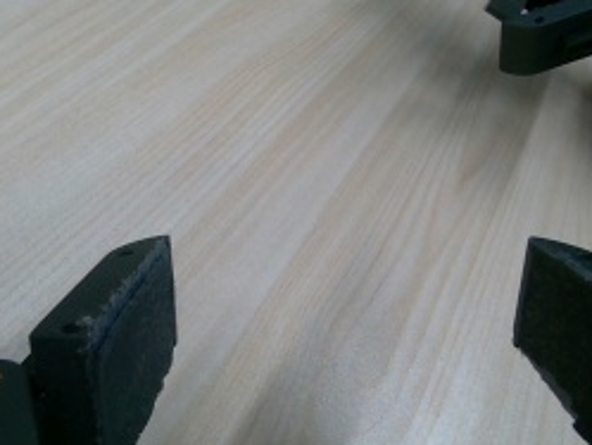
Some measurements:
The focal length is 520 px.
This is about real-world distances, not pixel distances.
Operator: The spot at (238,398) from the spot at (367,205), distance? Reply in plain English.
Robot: As the crow flies, the spot at (238,398) to the spot at (367,205) is 83mm.
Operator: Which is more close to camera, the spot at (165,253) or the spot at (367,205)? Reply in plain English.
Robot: Between the spot at (165,253) and the spot at (367,205), the lens is nearest to the spot at (165,253).
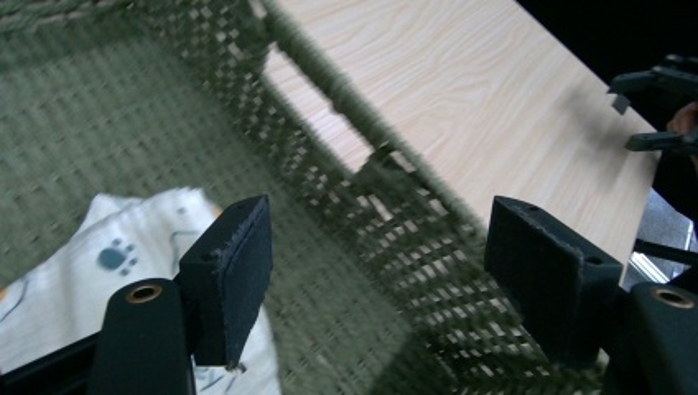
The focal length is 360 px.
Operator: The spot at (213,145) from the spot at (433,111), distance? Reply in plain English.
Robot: As the crow flies, the spot at (213,145) to the spot at (433,111) is 220mm.
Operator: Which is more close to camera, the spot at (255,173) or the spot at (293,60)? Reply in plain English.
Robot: Between the spot at (255,173) and the spot at (293,60), the lens is nearest to the spot at (293,60).
